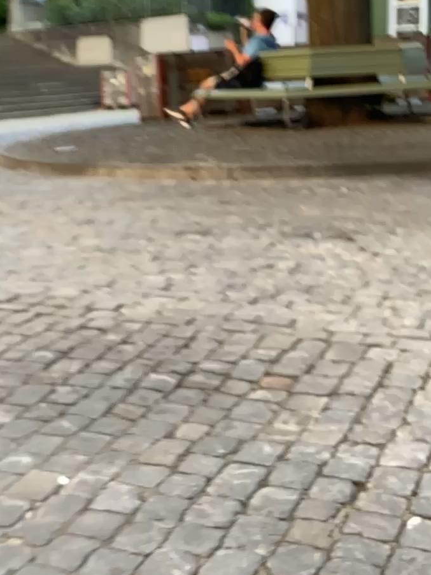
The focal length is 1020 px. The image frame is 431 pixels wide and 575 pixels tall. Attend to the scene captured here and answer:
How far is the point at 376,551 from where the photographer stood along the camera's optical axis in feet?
7.70

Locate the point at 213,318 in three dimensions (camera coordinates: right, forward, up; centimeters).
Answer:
(-1, 397, -12)

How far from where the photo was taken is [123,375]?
11.3 feet

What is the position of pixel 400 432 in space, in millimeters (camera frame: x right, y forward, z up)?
(525, 2964, -415)

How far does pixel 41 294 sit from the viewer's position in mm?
4267

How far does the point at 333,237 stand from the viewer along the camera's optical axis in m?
4.88

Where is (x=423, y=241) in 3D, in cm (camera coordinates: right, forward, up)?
(94, 474, 21)

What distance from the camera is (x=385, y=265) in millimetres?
4433

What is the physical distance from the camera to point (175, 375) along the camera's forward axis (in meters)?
3.44

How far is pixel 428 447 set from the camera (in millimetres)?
2872

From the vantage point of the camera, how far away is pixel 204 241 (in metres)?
4.91

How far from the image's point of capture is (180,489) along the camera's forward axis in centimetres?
263
